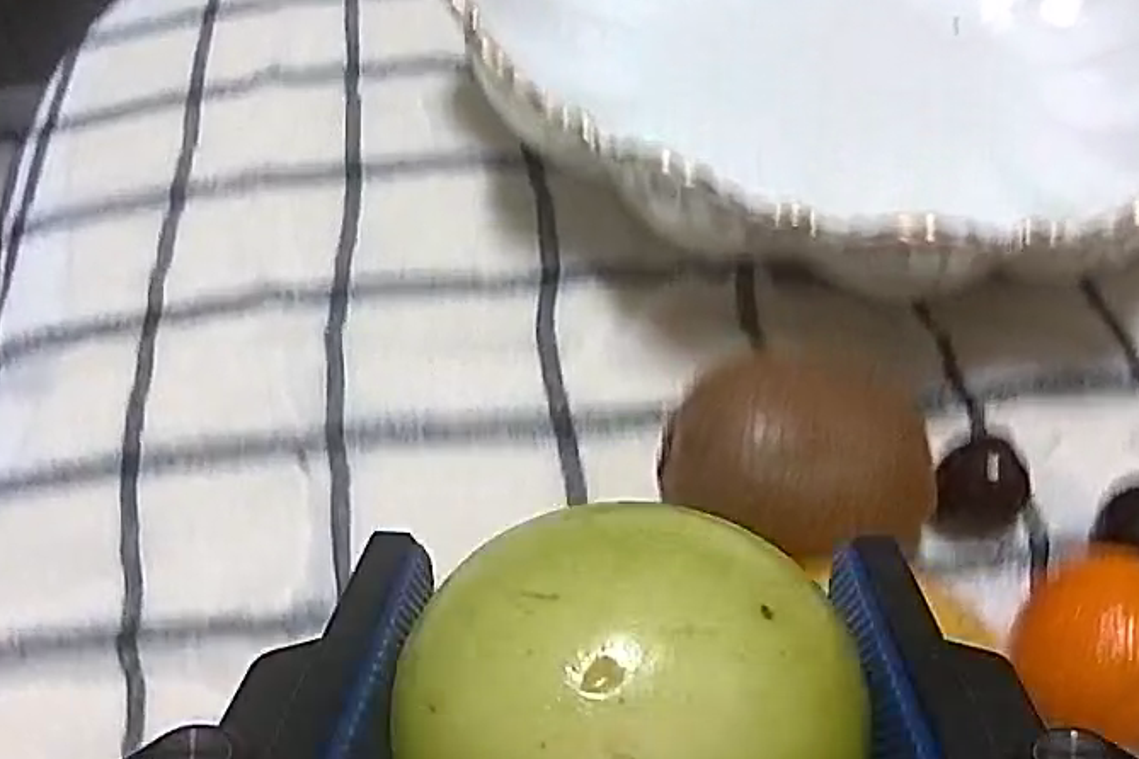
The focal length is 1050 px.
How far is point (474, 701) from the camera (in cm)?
8.3
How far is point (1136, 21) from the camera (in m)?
0.353
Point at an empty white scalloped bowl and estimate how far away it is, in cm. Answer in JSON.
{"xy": [857, 19], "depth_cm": 37.8}
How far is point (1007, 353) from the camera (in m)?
0.290
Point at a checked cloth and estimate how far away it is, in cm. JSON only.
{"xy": [232, 329], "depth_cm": 29.2}
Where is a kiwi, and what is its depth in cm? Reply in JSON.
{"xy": [795, 455], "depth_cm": 21.8}
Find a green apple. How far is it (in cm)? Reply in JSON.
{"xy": [629, 725], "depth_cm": 7.9}
